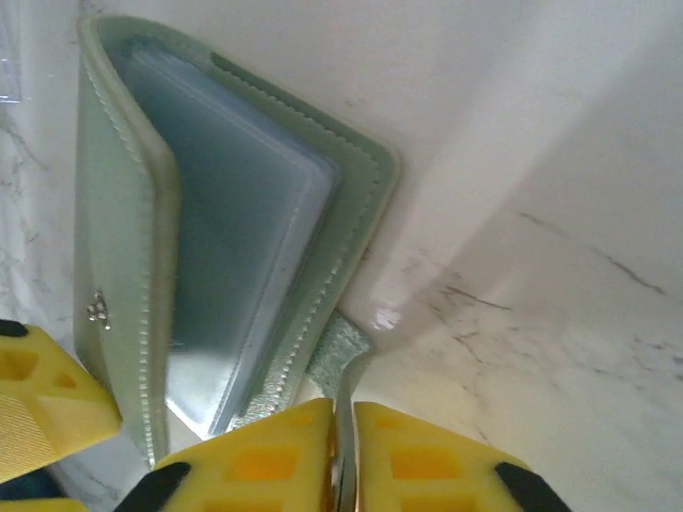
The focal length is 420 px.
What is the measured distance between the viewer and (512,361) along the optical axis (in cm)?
8.2

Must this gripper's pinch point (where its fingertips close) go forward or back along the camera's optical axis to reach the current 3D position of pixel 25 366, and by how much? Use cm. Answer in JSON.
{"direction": "forward", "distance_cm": 2.7}

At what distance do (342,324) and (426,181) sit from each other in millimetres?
40

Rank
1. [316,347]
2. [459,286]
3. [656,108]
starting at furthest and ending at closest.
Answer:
[316,347] → [459,286] → [656,108]

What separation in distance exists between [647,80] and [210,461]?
0.286 ft

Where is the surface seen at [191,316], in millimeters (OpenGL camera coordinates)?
(-40, -15, -112)

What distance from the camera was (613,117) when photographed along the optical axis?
6.4 cm

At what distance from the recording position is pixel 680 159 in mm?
61

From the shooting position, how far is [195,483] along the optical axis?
0.059 meters

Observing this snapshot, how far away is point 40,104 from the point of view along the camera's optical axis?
0.161m

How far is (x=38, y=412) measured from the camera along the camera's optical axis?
0.112 m

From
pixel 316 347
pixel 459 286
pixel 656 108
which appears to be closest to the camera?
pixel 656 108

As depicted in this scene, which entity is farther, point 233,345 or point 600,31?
point 233,345

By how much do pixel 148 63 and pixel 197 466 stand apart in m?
0.089

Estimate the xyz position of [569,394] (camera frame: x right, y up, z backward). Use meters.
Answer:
(0.043, -0.025, -0.078)

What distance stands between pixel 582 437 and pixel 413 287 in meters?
0.042

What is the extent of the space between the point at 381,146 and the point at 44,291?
7.62 inches

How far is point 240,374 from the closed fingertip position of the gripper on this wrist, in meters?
0.032

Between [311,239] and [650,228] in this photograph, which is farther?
[311,239]

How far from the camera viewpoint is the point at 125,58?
99 millimetres

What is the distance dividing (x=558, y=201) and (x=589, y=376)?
0.106 ft

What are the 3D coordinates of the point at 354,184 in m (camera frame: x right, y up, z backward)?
(0.003, 0.016, -0.090)

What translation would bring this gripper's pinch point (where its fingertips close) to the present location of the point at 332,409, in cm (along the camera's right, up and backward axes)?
(-0.2, 0.5, 0.7)

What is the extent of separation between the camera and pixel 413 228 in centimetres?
8.7

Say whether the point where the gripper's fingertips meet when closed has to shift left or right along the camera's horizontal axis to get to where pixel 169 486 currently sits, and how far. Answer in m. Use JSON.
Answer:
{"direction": "left", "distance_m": 0.025}

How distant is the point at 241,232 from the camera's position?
0.098 m

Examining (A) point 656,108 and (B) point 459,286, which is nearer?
(A) point 656,108
